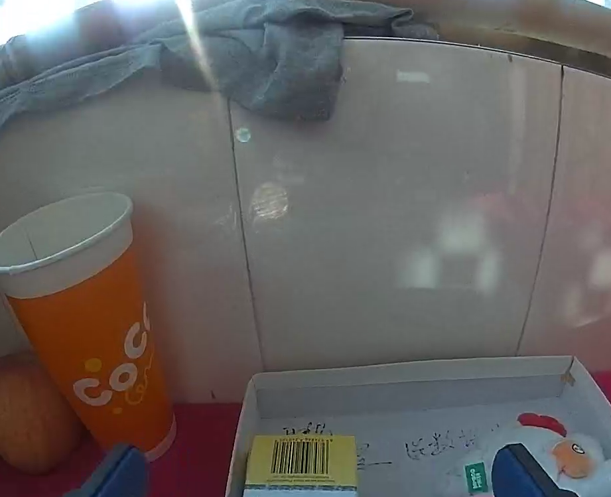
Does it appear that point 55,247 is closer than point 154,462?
Yes

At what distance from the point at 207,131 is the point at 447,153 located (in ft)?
0.44

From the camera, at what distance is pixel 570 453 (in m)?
0.16

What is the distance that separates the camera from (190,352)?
0.897 feet

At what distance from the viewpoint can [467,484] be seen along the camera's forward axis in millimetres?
176

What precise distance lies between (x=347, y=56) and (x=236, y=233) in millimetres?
120

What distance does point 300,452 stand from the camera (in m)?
0.19

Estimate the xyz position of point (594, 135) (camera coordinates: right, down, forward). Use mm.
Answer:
(188, -86, 216)

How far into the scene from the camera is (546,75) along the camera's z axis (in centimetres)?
20.3

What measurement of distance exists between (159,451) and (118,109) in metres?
0.22

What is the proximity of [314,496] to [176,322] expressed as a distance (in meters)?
0.15

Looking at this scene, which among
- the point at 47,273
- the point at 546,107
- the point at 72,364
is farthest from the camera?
the point at 546,107

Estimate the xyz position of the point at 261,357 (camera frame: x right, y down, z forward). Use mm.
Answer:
(-31, 76, 277)

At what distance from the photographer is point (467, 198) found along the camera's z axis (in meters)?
0.23

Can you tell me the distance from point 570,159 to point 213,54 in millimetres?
223

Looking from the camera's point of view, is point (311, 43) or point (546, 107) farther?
point (546, 107)

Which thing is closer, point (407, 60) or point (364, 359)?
point (407, 60)

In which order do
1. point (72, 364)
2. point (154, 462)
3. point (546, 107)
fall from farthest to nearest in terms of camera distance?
point (154, 462), point (546, 107), point (72, 364)

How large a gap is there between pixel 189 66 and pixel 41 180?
11.7 centimetres

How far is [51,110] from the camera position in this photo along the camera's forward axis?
0.659 feet

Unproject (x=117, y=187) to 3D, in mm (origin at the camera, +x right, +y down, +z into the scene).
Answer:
(-111, -40, 225)

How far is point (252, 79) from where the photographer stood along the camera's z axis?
7.57 inches

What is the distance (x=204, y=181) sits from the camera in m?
0.23
